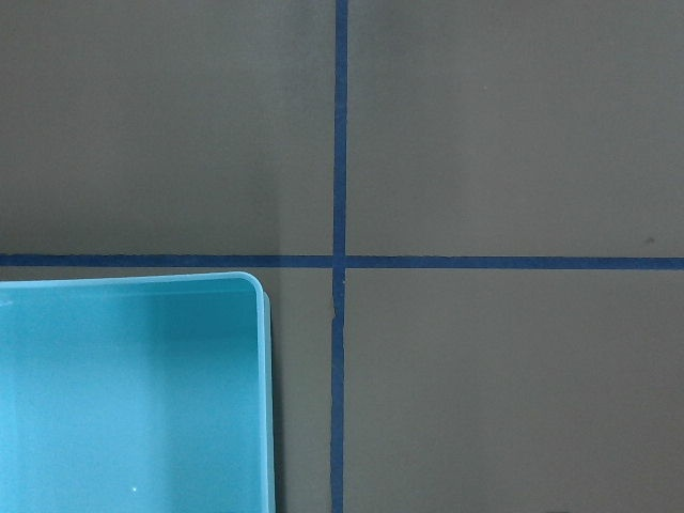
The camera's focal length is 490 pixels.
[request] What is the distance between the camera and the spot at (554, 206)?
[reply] The estimated depth of the spot at (554, 206) from the camera is 0.422 m.
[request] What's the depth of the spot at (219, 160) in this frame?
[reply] Seen from the camera, the spot at (219, 160) lies at a depth of 0.417 m.
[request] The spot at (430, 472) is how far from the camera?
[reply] The distance between the lens and the spot at (430, 472) is 0.404 m.
